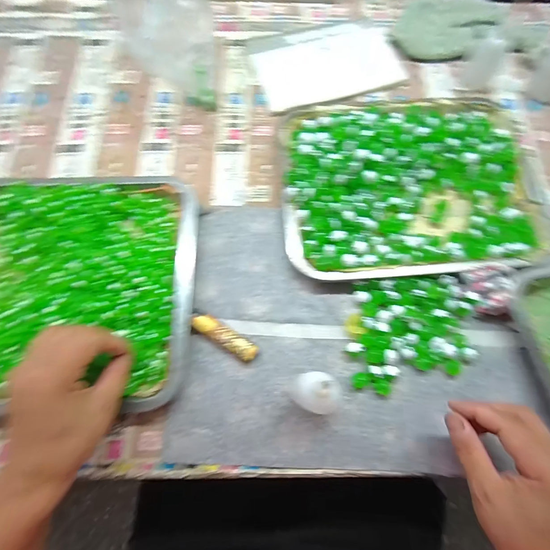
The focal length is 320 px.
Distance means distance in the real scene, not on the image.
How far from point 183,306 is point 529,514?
1.068 ft

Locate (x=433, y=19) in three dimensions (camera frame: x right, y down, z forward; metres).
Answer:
(0.230, -0.364, 0.488)

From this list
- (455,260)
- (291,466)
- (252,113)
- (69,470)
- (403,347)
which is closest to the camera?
(69,470)

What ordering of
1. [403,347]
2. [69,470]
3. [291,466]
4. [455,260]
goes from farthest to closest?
[455,260] → [403,347] → [291,466] → [69,470]

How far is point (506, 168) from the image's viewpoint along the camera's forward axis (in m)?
0.390

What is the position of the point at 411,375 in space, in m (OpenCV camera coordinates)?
(0.142, 0.105, 0.311)

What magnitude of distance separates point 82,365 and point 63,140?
0.342 meters

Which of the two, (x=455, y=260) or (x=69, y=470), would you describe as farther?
(x=455, y=260)

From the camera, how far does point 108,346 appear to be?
257mm

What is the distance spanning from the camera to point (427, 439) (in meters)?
0.287

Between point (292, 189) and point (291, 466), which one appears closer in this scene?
point (291, 466)

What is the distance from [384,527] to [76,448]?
428mm

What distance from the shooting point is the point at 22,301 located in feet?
1.137

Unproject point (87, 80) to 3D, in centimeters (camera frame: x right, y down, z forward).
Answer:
(-25.8, -26.4, 47.5)

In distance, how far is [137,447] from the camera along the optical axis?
0.292 metres

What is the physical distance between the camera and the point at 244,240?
372 millimetres

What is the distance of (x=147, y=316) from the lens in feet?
1.049

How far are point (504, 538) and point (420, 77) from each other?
543mm

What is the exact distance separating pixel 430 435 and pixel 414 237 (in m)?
0.209

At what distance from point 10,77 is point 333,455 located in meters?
0.640

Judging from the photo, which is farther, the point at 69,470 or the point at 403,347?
the point at 403,347

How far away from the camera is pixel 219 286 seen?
1.146 feet

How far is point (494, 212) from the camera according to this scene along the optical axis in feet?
1.228
